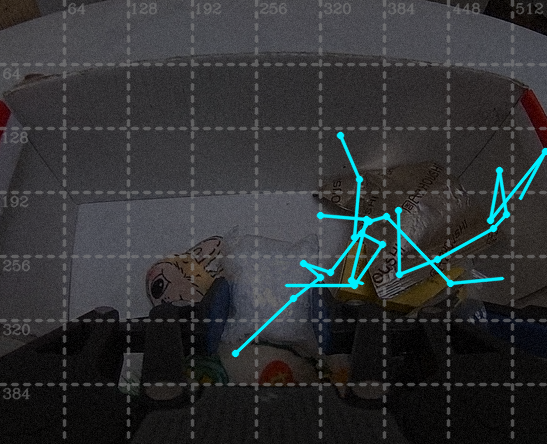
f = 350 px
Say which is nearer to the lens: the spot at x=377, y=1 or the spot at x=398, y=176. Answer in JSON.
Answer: {"estimate": "spot at x=398, y=176"}
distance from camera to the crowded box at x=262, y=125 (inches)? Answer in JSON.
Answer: {"estimate_in": 6.8}
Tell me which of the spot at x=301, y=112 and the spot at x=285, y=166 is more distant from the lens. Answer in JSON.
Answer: {"estimate": "spot at x=285, y=166"}
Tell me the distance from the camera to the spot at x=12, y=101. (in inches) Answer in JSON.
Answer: {"estimate_in": 5.1}
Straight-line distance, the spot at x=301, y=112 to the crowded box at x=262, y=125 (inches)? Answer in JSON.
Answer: {"estimate_in": 0.8}
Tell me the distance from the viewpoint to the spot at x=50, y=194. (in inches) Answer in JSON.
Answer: {"estimate_in": 7.0}
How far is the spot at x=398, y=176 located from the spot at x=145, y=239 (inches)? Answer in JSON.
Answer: {"estimate_in": 6.2}
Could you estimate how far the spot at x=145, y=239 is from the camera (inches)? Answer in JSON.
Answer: {"estimate_in": 8.4}
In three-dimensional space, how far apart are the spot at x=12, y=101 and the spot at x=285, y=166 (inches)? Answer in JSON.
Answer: {"estimate_in": 6.2}
